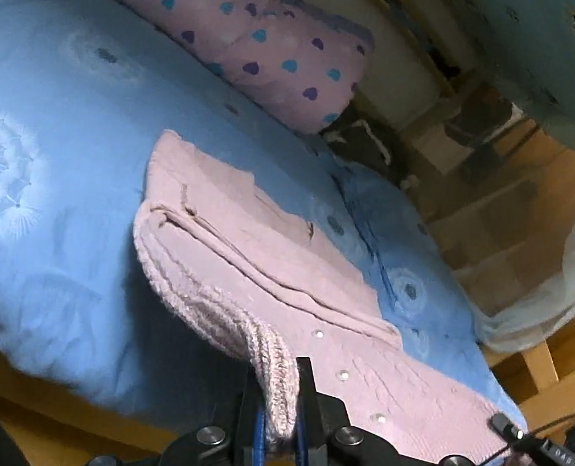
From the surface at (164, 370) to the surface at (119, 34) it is 27 inches.
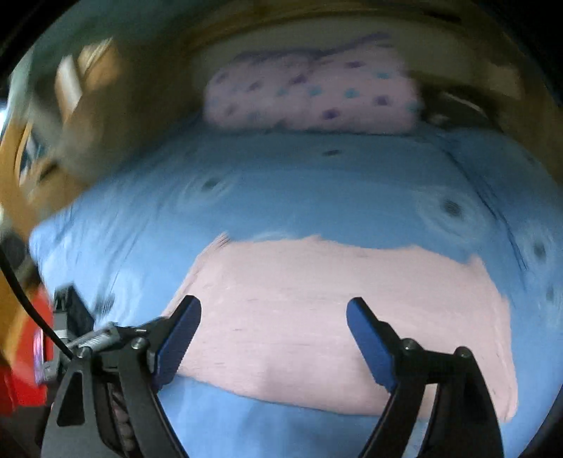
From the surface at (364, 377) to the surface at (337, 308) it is 4 inches.
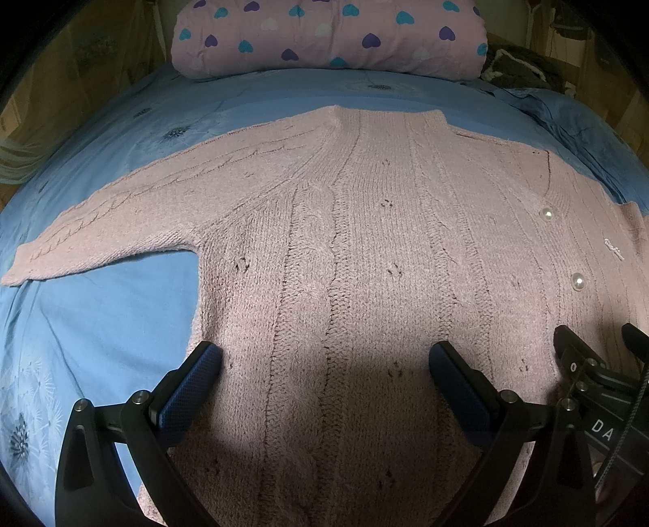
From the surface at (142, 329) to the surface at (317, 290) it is 4 inches.
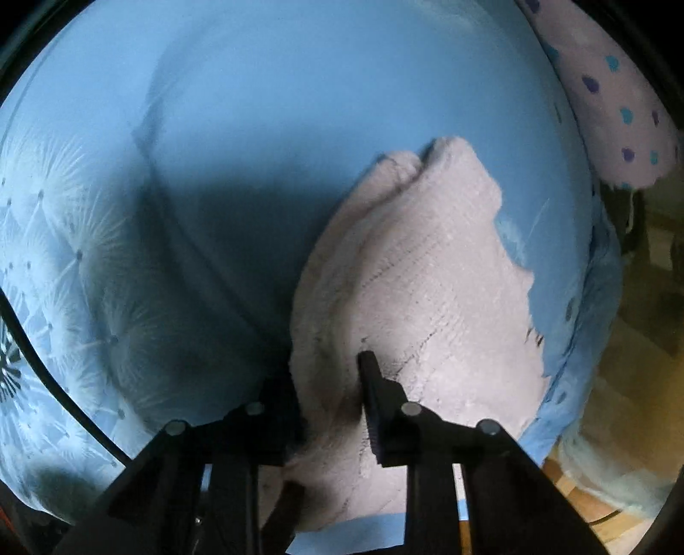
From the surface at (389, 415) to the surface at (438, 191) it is 4 inches.
